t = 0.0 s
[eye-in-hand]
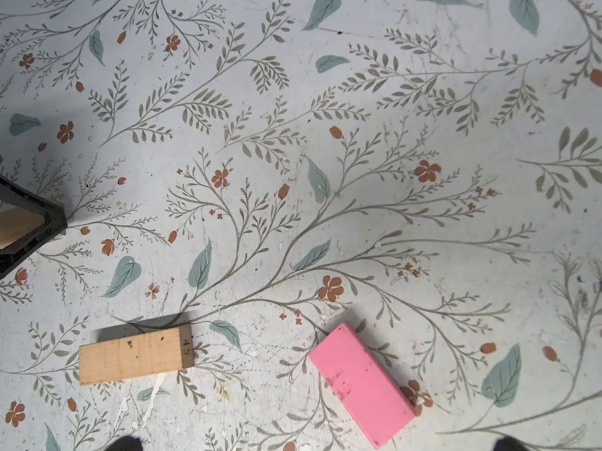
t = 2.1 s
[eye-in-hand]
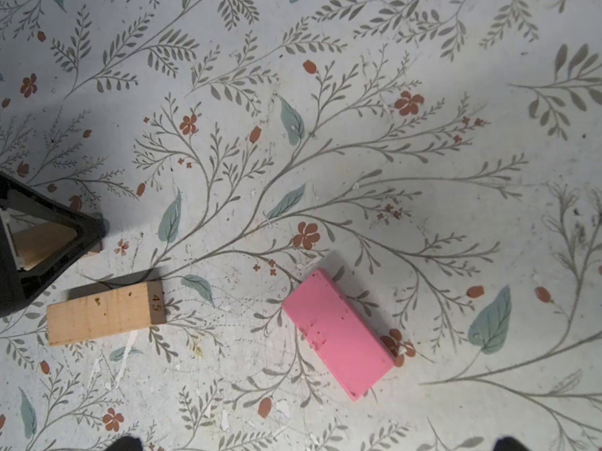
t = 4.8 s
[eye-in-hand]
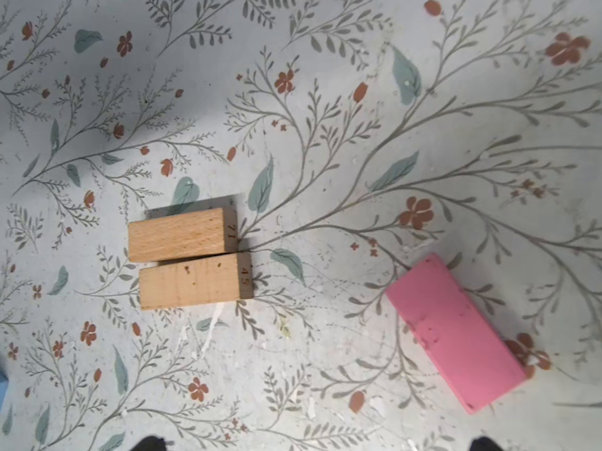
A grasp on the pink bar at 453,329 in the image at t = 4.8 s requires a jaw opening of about 3 cm.
